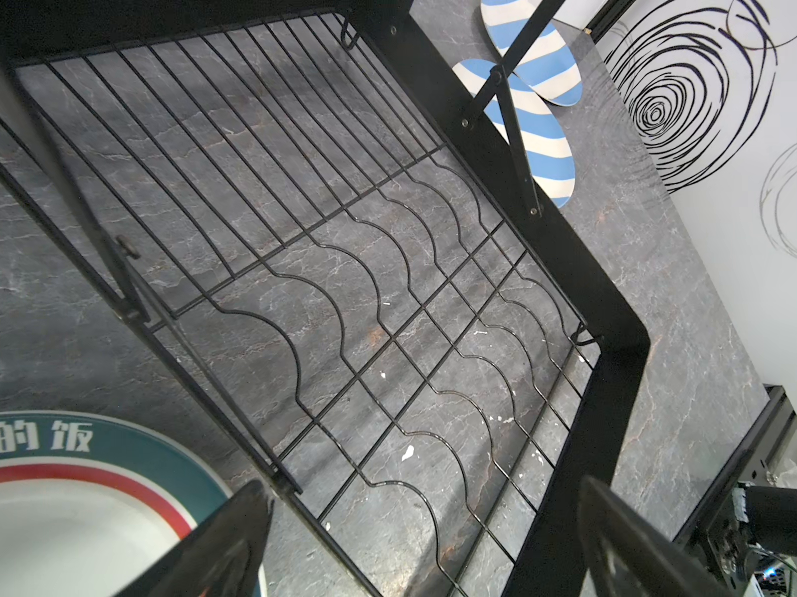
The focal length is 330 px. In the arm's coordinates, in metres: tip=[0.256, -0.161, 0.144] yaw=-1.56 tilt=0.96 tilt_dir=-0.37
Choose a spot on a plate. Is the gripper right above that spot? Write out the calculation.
Plate: pixel (78, 493)
Going straight down, the gripper lands at: (320, 469)
Offset right in the picture ≈ -0.109 m
Offset up in the picture ≈ -0.006 m
Picture right, in the arm's axes = (cos(yaw), sin(yaw)) = (cos(-1.56), sin(-1.56)) = (0.011, -1.000)
Picture up, in the arm's axes = (-sin(yaw), cos(yaw)) = (1.000, 0.011)
Move = offset right · picture right + offset up · picture up = -0.109 · (0.011, -1.000) + (-0.006) · (1.000, 0.011) = (-0.007, 0.109) m
Goal = tip + move = (0.256, -0.161) + (-0.007, 0.109) = (0.249, -0.052) m
Distance to move = √((-0.007)² + 0.109²) = 0.109 m
Lined up (within 0.02 m)? 0.109 ≥ 0.02, so no
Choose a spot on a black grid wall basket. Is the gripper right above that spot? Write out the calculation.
Black grid wall basket: pixel (261, 167)
Going straight down, the gripper lands at: (320, 469)
Offset right in the picture ≈ -0.067 m
Offset up in the picture ≈ 0.188 m
Picture right, in the arm's axes = (cos(yaw), sin(yaw)) = (cos(-1.56), sin(-1.56)) = (0.011, -1.000)
Picture up, in the arm's axes = (-sin(yaw), cos(yaw)) = (1.000, 0.011)
Move = offset right · picture right + offset up · picture up = -0.067 · (0.011, -1.000) + 0.188 · (1.000, 0.011) = (0.187, 0.069) m
Goal = tip + move = (0.256, -0.161) + (0.187, 0.069) = (0.443, -0.092) m
Distance to move = √(0.187² + 0.069²) = 0.199 m
Lined up (within 0.02 m)? 0.199 ≥ 0.02, so no
